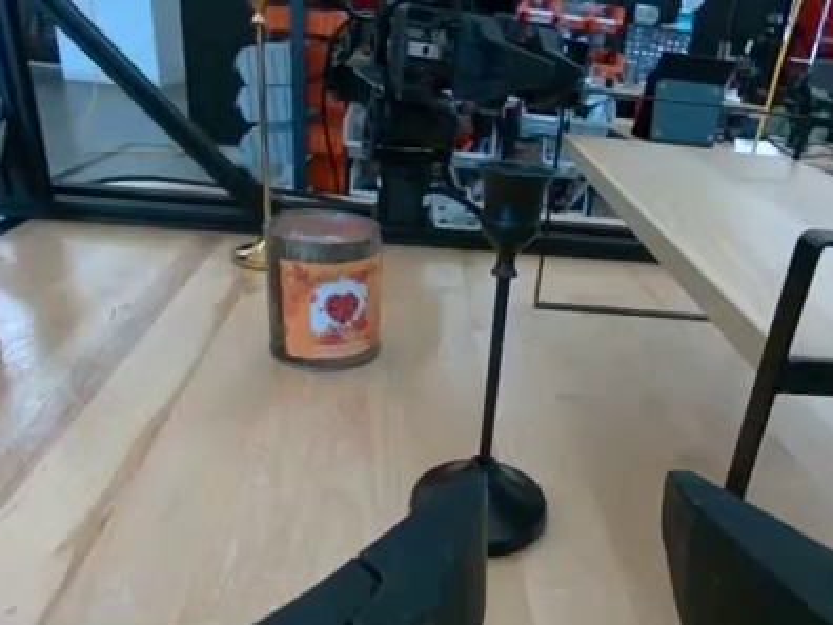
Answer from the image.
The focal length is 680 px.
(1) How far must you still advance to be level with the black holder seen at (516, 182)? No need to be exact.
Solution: Around 7 inches forward.
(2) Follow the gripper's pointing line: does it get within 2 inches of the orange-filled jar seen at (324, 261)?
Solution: no
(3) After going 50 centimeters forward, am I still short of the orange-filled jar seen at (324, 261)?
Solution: no
